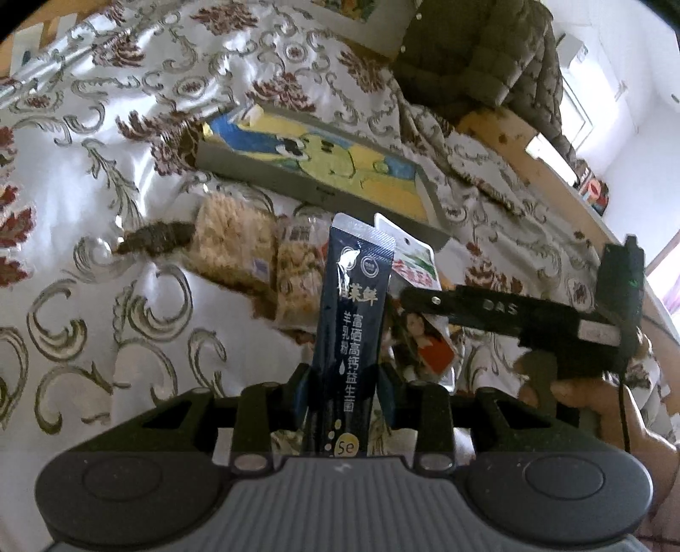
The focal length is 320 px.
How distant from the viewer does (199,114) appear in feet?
1.219

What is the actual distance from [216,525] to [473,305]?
18.2 centimetres

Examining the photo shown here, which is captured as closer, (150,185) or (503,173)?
(150,185)

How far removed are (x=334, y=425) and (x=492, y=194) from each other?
2.020ft

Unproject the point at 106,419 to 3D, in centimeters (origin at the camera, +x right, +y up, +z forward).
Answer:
(-13.0, -6.8, 12.5)

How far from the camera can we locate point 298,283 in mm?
245

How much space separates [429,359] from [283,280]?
0.422 feet

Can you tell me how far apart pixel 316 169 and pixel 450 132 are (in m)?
0.461

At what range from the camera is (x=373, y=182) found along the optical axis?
0.503m

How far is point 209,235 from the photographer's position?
239 millimetres

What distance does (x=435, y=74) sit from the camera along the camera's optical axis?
78.0 cm

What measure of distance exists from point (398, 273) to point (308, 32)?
2.484 feet

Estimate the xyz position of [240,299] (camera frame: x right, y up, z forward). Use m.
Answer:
(-0.080, -0.004, 0.236)

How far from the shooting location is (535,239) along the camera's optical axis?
510 mm

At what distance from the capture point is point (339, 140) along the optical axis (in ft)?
1.794

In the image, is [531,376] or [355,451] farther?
[531,376]

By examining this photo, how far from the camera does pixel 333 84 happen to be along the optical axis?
0.632 m

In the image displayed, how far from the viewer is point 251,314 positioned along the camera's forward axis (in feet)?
0.761

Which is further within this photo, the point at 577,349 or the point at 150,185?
the point at 150,185

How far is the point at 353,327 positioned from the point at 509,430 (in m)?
0.080

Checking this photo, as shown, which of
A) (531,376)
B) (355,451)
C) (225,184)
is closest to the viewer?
(355,451)

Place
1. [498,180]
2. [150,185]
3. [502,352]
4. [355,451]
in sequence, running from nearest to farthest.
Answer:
[355,451] → [150,185] → [502,352] → [498,180]

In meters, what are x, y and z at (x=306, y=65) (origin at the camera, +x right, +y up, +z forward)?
(-0.089, 0.540, 0.593)
